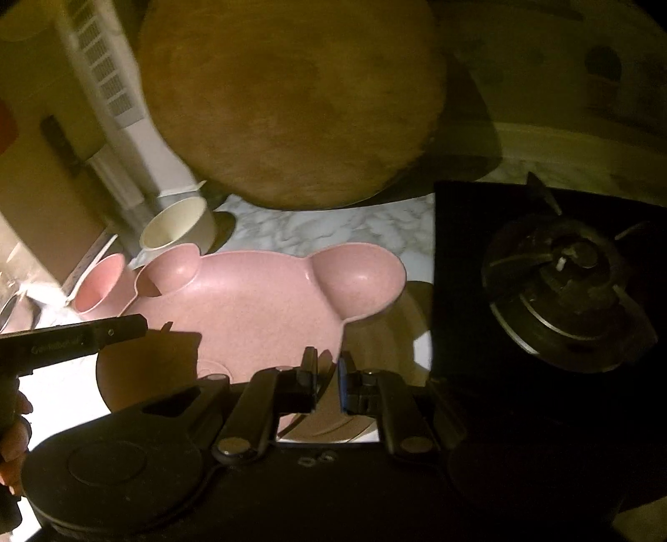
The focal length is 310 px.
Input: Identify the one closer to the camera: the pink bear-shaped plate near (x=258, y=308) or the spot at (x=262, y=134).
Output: the pink bear-shaped plate near (x=258, y=308)
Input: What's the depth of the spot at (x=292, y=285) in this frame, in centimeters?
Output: 20.2 cm
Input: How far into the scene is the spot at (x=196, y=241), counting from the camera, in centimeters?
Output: 38.8 cm
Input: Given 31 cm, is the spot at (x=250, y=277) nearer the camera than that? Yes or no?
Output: yes
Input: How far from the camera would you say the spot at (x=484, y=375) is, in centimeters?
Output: 22.4 cm
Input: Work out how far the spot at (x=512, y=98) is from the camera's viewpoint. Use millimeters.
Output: 341 mm
